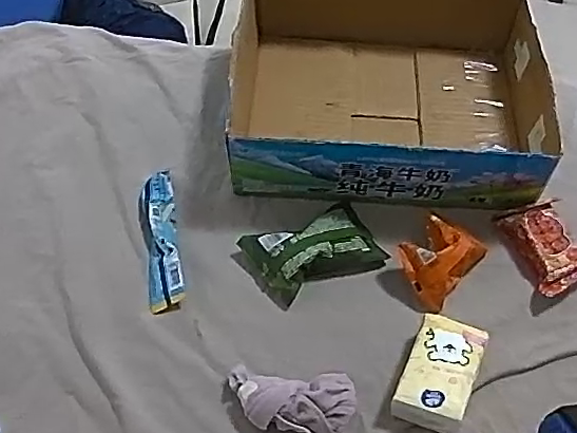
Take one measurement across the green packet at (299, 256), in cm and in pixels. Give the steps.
Actual span: about 11.6 cm
Edges: (256, 274), (366, 229)
Apparent span = sqrt((366 - 256)^2 + (274 - 229)^2) = 119 px
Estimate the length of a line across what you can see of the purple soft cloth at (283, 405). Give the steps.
Actual span: about 10.1 cm
Edges: (239, 403), (355, 410)
Apparent span = sqrt((355 - 239)^2 + (410 - 403)^2) = 116 px
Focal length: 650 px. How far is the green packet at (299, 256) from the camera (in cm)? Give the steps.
Distance = focal length * actual span / apparent span = 650 * 11.6 / 119 = 63.4 cm
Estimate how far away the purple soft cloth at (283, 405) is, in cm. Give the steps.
Distance = focal length * actual span / apparent span = 650 * 10.1 / 116 = 56.6 cm
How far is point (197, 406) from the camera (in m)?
0.56
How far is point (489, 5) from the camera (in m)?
0.72
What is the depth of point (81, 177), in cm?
69.9
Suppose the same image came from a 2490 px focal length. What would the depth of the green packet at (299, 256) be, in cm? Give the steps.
Distance = focal length * actual span / apparent span = 2490 * 11.6 / 119 = 242.7 cm
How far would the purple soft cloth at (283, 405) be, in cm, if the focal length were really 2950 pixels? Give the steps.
Distance = focal length * actual span / apparent span = 2950 * 10.1 / 116 = 256.9 cm
